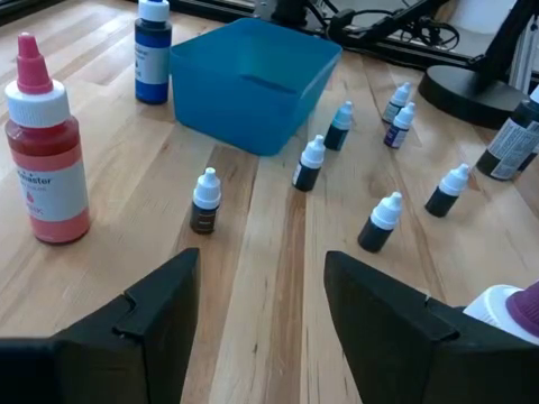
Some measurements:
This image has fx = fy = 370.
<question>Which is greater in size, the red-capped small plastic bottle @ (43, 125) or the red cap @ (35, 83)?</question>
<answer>the red-capped small plastic bottle</answer>
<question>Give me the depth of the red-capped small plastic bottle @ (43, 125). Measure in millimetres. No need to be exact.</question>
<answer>~174 mm</answer>
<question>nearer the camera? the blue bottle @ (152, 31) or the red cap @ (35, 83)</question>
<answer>the red cap</answer>
